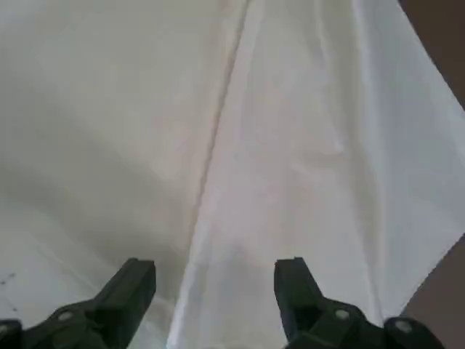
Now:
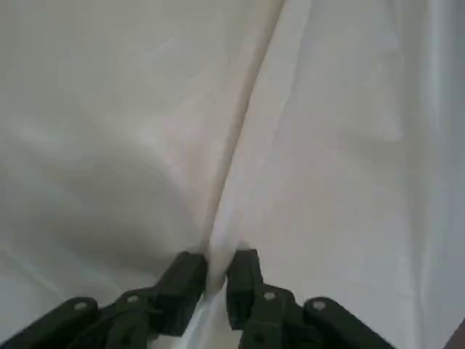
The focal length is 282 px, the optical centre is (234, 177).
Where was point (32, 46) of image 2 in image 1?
[68, 126]
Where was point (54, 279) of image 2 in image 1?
[98, 277]
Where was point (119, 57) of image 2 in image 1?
[124, 123]
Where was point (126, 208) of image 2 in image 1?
[141, 225]
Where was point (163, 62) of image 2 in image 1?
[155, 121]
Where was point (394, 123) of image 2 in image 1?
[339, 137]
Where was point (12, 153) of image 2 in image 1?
[63, 196]
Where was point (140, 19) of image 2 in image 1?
[135, 94]
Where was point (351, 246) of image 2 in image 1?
[313, 235]
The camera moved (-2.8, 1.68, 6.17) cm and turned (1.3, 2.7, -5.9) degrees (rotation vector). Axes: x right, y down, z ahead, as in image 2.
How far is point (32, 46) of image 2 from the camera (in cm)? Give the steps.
Same point in image 1: (68, 126)
Lens distortion: small
Without the rotation = (68, 126) rotated by (-1.3, -2.7, 5.9) degrees = (56, 113)
Shift in y = 113 - 46 = 67 px
Pixels from centre = 113 - 177 = -64 px
Depth = (focal length * move down - pixels from centre * move ahead) / shift = (282 * 1.68 - (-64) * 6.17) / 67 = (473.76 - (-394.88)) / 67 = 868.64 / 67 = 13.0 cm
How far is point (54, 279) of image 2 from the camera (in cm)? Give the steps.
Same point in image 1: (98, 277)
Lens distortion: small
Without the rotation = (98, 277) rotated by (-1.3, -2.7, 5.9) degrees = (70, 271)
Shift in x = 70 - 54 = 16 px
Pixels from centre = 70 - 234 = -164 px
Depth = (focal length * move right - pixels from centre * move ahead) / shift = (282 * (-2.8) - (-164) * 6.17) / 16 = (-789.6 - (-1011.88)) / 16 = 222.28 / 16 = 13.9 cm
